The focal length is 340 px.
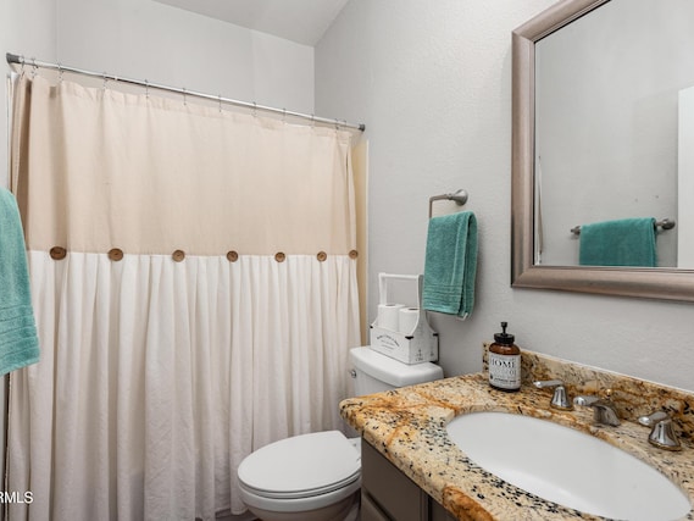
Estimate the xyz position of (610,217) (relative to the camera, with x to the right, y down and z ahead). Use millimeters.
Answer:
(641, -104, 859)

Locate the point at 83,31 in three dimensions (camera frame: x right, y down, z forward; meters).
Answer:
(-1.35, -1.17, 1.72)

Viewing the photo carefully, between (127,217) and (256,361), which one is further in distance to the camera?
(256,361)

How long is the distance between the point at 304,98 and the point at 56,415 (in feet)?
6.96

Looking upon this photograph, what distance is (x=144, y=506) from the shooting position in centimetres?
130

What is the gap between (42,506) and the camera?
1.14 m

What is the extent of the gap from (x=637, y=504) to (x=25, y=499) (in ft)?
5.71

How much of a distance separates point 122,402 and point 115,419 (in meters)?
0.11

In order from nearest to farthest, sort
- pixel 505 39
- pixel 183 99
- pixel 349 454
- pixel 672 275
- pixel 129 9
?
pixel 672 275
pixel 505 39
pixel 349 454
pixel 183 99
pixel 129 9

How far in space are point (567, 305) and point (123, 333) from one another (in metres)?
1.49

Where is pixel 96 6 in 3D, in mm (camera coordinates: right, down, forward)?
(-1299, -1316, 1742)

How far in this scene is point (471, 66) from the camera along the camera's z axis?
1192 millimetres

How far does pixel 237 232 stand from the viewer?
154 centimetres

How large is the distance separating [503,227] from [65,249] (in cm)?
153

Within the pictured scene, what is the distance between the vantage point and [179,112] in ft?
4.72

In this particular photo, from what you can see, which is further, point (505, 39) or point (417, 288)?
point (417, 288)

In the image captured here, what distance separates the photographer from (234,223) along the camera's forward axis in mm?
1531

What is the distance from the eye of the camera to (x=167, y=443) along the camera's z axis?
134 cm

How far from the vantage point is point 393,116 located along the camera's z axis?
158 centimetres

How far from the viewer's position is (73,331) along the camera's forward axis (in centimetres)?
121

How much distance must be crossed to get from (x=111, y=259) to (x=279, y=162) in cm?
82

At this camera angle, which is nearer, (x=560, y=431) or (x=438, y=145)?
(x=560, y=431)

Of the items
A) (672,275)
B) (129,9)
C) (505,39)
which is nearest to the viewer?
(672,275)
